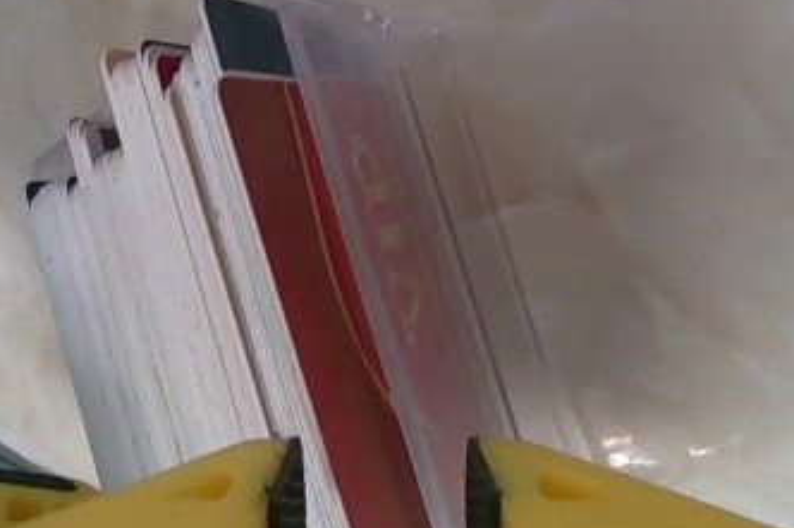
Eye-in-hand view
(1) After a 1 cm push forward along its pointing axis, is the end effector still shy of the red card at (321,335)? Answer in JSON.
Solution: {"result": true}
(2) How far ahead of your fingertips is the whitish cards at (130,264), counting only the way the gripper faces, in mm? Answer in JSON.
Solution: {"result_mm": 53}
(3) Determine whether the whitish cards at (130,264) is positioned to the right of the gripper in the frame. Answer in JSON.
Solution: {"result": false}
